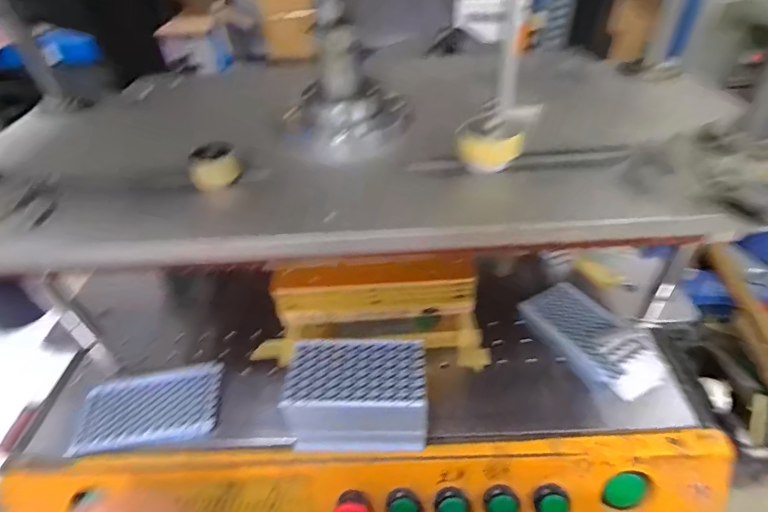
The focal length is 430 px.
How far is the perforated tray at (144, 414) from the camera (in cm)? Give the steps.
Endpoints: (65, 455), (223, 365)
Actual span ≈ 17.6 cm
Apparent span = √((223 - 65)² + (455 - 365)²) = 182 px
Depth = focal length · actual span / apparent span = 430 · 17.6 / 182 = 41.6 cm
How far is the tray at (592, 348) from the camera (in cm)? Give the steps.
Endpoints: (523, 301), (662, 384)
Actual span ≈ 17.0 cm
Apparent span = √((662 - 523)² + (384 - 301)²) = 162 px
Depth = focal length · actual span / apparent span = 430 · 17.0 / 162 = 45.1 cm
